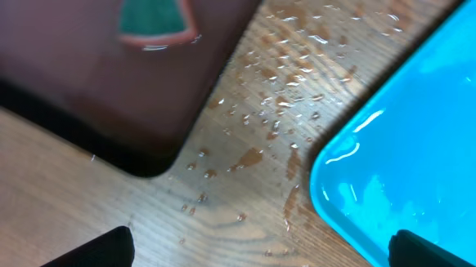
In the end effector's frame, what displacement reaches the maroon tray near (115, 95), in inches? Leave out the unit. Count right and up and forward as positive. [-4.6, 0.7, 5.5]
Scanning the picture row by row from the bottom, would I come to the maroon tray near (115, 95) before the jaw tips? no
